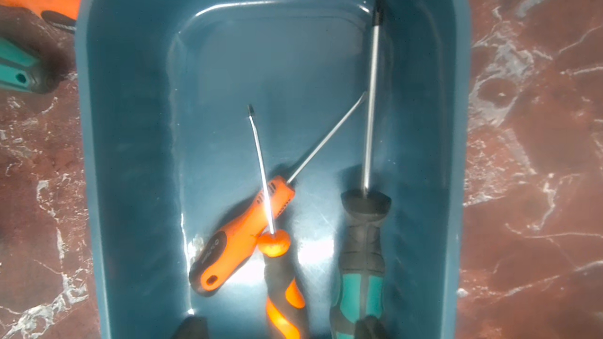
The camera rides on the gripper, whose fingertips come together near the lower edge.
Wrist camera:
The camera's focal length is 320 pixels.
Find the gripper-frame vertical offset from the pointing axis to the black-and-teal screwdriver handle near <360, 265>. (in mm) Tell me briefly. The gripper should go 45 millimetres down.
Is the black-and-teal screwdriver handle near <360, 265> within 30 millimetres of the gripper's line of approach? Nope
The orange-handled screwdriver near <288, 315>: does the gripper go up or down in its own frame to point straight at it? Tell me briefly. Go down.
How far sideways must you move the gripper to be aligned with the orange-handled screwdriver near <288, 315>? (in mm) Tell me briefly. For the orange-handled screwdriver near <288, 315>: 4 millimetres to the right.
